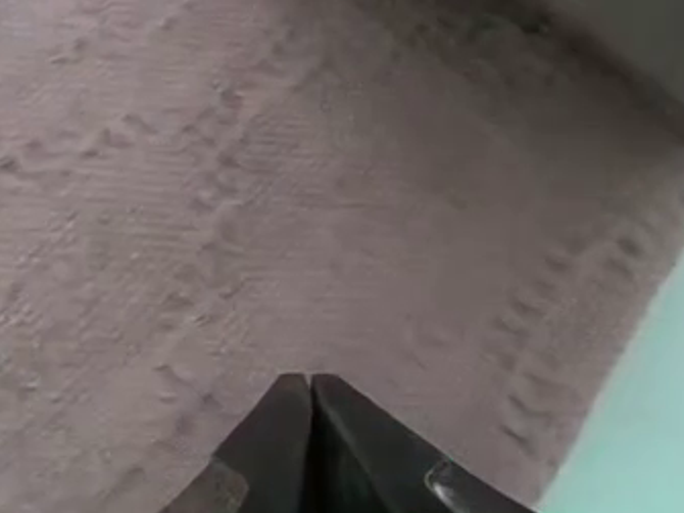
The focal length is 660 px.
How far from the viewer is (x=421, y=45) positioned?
0.524 ft

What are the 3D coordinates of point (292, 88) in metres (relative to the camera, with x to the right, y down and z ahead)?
(-0.012, -0.037, 0.149)

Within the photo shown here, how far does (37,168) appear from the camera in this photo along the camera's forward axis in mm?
130

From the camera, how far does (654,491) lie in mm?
143

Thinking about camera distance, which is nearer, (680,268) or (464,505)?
(464,505)

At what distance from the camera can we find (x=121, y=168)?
0.439 feet

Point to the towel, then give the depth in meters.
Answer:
[99, 205], 0.130 meters

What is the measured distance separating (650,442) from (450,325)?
0.051 metres

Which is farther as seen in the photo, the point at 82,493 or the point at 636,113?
the point at 636,113

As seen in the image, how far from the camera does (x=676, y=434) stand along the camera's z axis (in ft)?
0.492

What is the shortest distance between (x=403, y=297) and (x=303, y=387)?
4.4 cm

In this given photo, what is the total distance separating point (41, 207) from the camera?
4.98 inches

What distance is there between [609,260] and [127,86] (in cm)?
11.1

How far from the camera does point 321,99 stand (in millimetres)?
150

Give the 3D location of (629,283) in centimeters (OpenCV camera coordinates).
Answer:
(6.1, 0.6, 15.2)

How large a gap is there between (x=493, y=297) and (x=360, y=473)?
0.077 m

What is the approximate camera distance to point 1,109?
0.434 ft

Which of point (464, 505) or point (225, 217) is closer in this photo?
point (464, 505)
